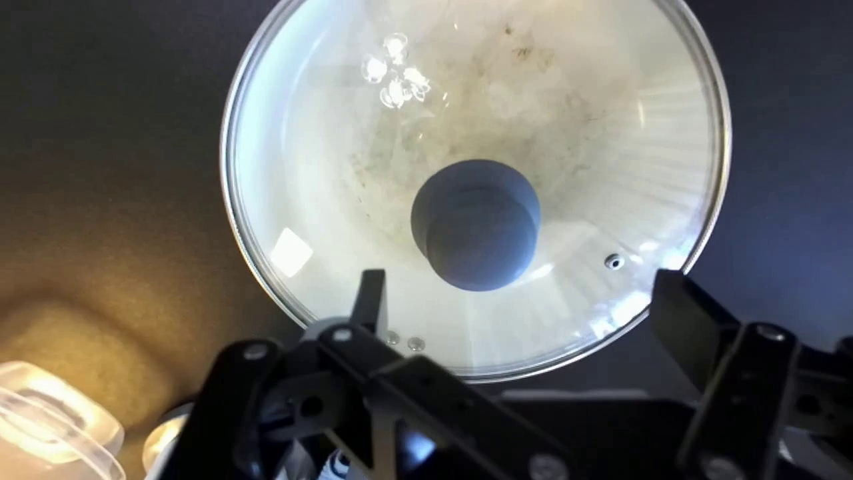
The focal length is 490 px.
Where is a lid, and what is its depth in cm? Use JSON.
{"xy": [334, 167], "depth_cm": 33.0}
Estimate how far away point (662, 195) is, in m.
0.28
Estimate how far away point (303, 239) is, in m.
0.35
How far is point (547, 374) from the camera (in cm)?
43.0
